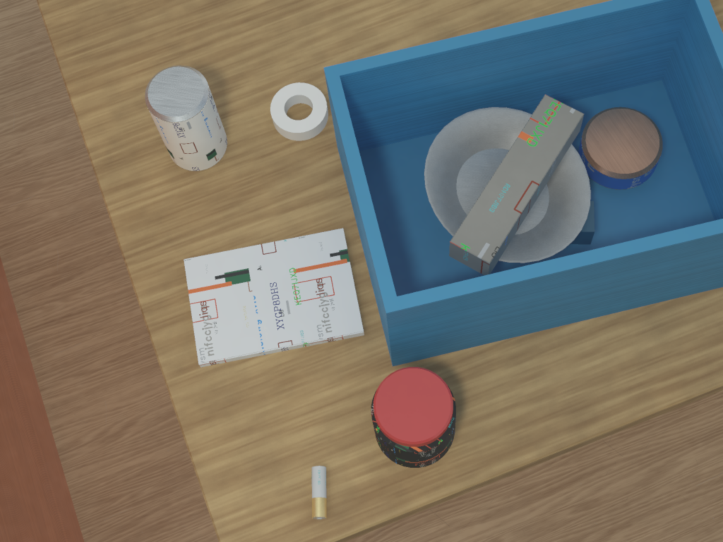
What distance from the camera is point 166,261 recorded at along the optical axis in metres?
1.27

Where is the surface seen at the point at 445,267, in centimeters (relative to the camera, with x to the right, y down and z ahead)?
(8.8, -0.4, 124.2)

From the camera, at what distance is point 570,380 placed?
119.4cm

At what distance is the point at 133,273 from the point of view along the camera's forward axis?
49.75 inches

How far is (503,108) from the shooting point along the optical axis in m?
1.23

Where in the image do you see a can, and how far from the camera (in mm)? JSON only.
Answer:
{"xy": [620, 147], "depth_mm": 1241}

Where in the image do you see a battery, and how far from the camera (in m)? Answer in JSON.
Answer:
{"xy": [319, 492], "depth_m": 1.153}

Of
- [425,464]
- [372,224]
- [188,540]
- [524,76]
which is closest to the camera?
[372,224]

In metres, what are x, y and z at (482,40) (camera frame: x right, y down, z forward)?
(0.118, -0.224, 1.145)

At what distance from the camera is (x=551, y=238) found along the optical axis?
1195 mm

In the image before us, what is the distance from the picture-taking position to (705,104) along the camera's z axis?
1187 millimetres

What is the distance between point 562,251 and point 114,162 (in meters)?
0.50

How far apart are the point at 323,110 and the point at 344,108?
6.89 inches

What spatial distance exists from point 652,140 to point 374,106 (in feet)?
0.97

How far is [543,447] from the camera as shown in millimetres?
1171

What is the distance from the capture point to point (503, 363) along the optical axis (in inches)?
47.40

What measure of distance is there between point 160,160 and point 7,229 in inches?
31.55

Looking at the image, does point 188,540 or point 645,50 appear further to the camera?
point 188,540

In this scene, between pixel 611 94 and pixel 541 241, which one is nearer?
pixel 541 241
